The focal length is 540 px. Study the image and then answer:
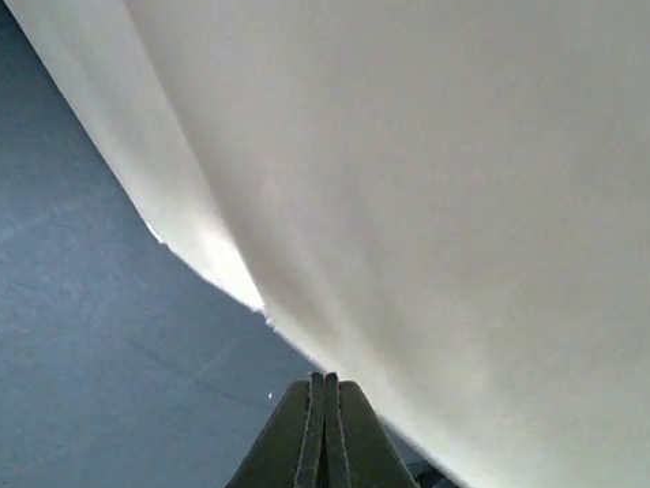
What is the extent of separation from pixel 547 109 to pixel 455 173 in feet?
0.07

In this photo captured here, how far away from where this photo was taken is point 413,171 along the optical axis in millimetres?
120

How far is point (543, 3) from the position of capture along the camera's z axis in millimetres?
106

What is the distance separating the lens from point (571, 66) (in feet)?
0.36

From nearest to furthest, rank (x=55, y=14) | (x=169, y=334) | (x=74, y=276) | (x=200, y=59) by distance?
(x=200, y=59), (x=55, y=14), (x=74, y=276), (x=169, y=334)

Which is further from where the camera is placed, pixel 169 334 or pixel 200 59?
pixel 169 334

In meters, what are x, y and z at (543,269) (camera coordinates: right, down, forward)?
(0.048, 0.006, 0.119)

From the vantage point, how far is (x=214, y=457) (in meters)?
0.24

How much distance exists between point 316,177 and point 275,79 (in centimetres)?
2.4

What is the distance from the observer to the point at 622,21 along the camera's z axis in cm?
10.5

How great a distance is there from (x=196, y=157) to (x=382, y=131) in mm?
42

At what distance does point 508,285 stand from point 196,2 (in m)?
0.09

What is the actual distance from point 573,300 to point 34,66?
0.14 meters

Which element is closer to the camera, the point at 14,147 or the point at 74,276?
the point at 14,147

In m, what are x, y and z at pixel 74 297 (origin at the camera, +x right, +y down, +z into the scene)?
(-0.078, 0.017, 0.166)

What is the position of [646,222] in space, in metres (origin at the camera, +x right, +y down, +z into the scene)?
(0.068, -0.004, 0.112)

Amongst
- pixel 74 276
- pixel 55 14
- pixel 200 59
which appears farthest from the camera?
pixel 74 276

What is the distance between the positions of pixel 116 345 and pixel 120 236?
0.04 metres

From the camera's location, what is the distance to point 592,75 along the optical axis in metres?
0.11

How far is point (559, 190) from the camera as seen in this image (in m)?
0.11

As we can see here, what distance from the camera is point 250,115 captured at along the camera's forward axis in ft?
0.38

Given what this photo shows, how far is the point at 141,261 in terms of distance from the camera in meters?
0.18
